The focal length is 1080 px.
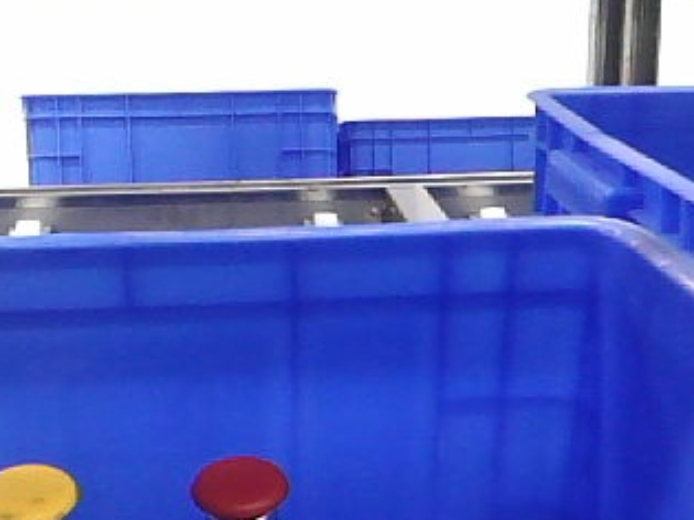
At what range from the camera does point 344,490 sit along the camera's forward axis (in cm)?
48.9

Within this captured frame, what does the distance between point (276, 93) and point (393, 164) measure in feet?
1.360

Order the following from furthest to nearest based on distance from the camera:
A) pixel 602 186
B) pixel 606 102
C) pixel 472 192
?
pixel 472 192, pixel 606 102, pixel 602 186

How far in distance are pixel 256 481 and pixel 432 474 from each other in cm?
10.4

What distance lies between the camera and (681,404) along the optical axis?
15.61 inches

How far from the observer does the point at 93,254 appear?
17.30 inches

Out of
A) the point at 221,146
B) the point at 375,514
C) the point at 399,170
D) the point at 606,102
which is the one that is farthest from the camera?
the point at 399,170

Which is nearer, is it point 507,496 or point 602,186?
point 507,496

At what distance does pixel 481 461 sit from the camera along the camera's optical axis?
49.4 cm

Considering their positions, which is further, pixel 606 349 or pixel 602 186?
pixel 602 186

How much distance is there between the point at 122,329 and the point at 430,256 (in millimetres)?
134

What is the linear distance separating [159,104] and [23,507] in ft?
3.774

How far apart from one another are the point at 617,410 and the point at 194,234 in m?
0.189

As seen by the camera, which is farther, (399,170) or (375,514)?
(399,170)

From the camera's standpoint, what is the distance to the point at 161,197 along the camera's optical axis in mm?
1134

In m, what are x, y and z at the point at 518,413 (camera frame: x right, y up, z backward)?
(0.077, -0.069, -0.490)

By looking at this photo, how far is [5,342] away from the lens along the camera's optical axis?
44.5cm

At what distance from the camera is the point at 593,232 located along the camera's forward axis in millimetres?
466

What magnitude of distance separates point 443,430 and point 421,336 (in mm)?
48

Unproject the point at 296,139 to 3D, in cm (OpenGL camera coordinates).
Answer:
(-7.2, 16.9, -154.3)

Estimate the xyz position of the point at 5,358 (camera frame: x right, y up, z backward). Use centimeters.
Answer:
(-14.4, -4.1, -44.7)

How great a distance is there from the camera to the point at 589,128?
0.686m

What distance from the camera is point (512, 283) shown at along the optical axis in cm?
47.0
